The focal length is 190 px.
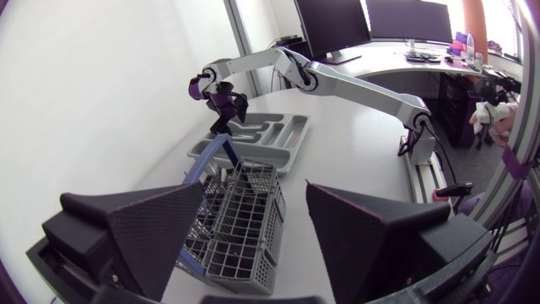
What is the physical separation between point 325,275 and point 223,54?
4.126 feet

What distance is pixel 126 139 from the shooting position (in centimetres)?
61.7

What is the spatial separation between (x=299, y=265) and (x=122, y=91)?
2.629ft

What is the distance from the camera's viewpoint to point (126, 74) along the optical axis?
0.596 m

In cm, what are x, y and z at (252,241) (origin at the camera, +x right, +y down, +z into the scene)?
(-1.3, 14.9, 24.6)

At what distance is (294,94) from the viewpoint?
3.161 feet

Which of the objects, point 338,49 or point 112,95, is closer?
point 112,95

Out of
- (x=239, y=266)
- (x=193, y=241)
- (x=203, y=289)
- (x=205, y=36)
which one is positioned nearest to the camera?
(x=239, y=266)

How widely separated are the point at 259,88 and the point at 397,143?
2.651ft

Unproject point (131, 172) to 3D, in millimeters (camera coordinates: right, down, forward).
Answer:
(-525, 140, 629)

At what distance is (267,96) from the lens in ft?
3.393

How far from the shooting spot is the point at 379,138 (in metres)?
0.502

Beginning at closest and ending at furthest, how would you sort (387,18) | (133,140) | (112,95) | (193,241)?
(193,241) → (112,95) → (133,140) → (387,18)

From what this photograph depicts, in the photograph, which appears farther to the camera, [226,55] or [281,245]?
[226,55]

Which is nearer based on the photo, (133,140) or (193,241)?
(193,241)

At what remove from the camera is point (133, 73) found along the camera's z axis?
62.8 cm

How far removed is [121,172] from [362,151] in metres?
0.840

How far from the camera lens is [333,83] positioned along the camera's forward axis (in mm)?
399

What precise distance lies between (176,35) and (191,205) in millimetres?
1001

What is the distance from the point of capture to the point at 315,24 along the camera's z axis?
1097 millimetres

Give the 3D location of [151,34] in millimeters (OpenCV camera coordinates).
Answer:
(-506, -474, 675)

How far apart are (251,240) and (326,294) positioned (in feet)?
0.547

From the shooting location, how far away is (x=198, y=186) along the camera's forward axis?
0.323 feet
